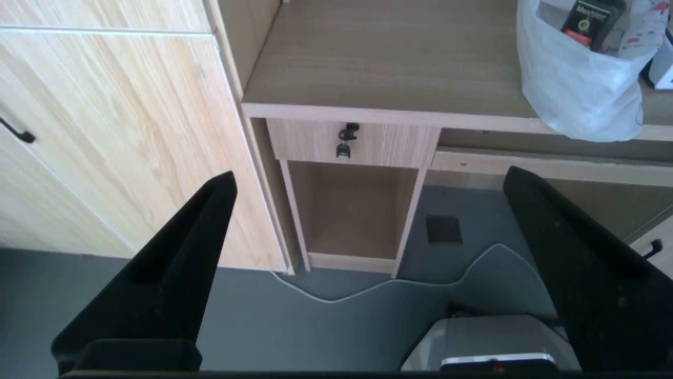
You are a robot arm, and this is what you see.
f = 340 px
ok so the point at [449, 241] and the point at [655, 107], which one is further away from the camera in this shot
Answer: Looking at the point at [449, 241] and the point at [655, 107], the one further back is the point at [449, 241].
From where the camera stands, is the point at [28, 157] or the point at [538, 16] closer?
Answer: The nearer to the camera, of the point at [28, 157] and the point at [538, 16], is the point at [538, 16].
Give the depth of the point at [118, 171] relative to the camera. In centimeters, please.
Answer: The point at [118, 171] appears at a camera distance of 68.8 cm.
